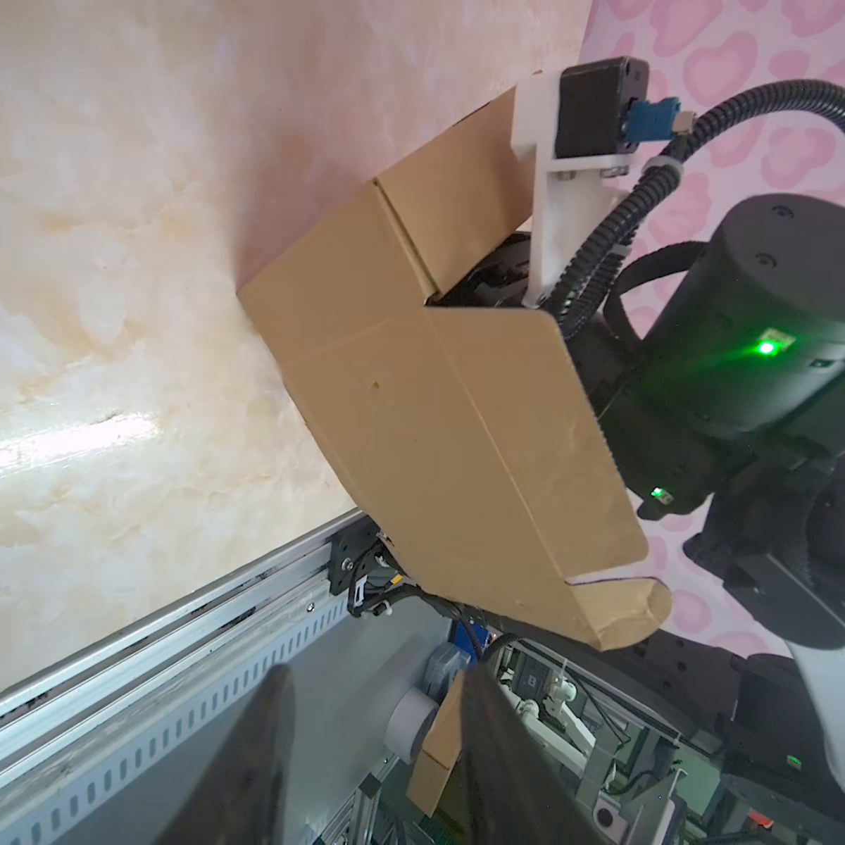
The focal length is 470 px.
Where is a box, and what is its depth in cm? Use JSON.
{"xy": [443, 406], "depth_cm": 23.5}
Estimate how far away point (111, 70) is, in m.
0.21
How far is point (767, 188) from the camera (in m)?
0.56
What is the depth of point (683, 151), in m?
0.17
